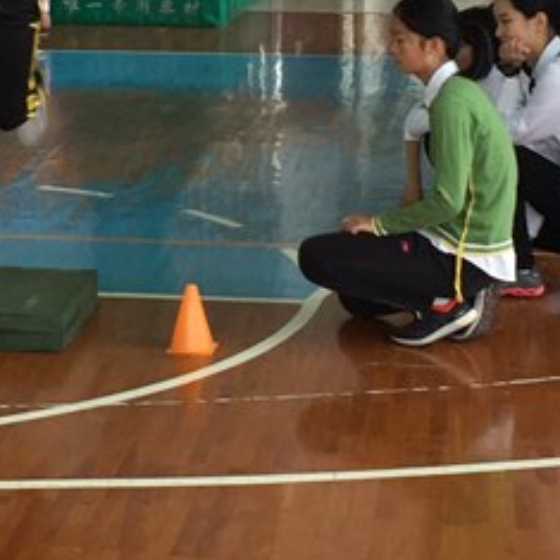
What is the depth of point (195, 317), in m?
5.18
